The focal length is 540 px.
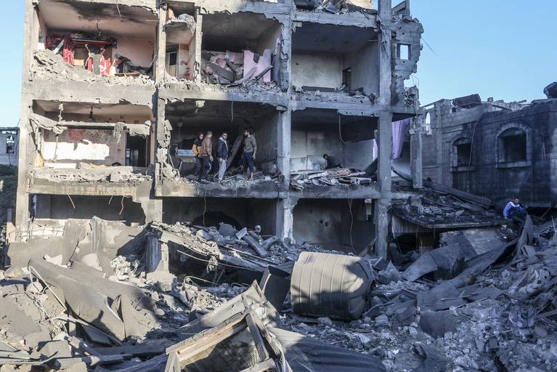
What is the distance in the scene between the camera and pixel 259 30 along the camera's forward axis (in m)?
21.3

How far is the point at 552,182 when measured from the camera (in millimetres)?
20781

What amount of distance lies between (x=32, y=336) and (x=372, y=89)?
55.7 feet

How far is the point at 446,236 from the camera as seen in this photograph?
1836 cm

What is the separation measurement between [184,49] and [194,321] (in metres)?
15.0

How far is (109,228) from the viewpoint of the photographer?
16944 millimetres

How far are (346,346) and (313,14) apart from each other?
1415 centimetres

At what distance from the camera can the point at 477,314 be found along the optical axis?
10015 millimetres

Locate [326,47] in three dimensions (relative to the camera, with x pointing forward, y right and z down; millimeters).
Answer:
(23129, 2065, -6023)

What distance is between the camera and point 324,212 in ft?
73.4

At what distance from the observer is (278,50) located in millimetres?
20044

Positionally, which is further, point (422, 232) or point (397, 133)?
point (397, 133)

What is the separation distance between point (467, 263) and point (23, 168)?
569 inches

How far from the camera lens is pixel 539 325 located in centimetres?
909

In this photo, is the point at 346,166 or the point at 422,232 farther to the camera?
the point at 346,166

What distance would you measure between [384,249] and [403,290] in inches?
308

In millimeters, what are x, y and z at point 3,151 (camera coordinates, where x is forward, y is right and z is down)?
(33755, -17747, -2236)

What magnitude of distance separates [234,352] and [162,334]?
3.44 metres

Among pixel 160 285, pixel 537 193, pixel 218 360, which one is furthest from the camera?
pixel 537 193

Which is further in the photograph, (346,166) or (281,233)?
(346,166)

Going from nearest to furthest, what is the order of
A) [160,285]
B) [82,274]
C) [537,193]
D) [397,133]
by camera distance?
[82,274] → [160,285] → [537,193] → [397,133]

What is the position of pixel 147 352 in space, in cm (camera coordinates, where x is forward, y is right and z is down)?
(734, -179, 225)

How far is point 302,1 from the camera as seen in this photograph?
66.6 feet
